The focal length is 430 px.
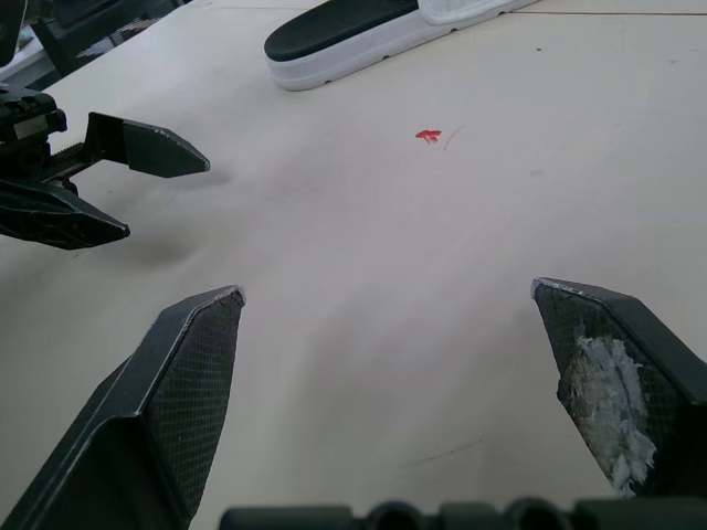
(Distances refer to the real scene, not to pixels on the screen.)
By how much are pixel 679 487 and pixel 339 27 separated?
1.045 ft

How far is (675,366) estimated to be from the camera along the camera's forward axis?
62 mm

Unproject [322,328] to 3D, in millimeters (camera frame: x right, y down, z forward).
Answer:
(-12, 22, 161)

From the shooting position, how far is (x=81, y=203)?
18.1 centimetres

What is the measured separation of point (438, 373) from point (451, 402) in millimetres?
11

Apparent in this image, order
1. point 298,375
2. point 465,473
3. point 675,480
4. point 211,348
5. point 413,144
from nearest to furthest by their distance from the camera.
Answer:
point 675,480 < point 211,348 < point 465,473 < point 298,375 < point 413,144

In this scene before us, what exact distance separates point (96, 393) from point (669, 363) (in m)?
0.084

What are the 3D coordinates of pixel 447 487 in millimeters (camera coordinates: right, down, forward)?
(24, 56, 110)

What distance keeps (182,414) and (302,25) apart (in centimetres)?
33.4

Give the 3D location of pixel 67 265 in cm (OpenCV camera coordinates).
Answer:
(-17.0, -0.2, 25.4)

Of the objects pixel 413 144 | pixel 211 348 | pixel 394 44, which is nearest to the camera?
pixel 211 348

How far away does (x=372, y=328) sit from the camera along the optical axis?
0.154 m

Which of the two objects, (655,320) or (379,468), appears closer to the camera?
(655,320)

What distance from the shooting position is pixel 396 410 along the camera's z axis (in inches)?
5.14

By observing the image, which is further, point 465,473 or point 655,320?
point 465,473

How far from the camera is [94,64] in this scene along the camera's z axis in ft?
1.862

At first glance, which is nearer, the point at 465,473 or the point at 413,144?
the point at 465,473

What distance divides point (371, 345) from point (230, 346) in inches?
2.61

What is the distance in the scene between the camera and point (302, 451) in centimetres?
13.0

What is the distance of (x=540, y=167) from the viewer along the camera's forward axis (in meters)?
0.182

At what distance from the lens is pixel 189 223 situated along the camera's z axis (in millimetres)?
242

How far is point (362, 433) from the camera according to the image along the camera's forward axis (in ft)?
0.425

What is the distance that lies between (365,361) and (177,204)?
6.84 inches
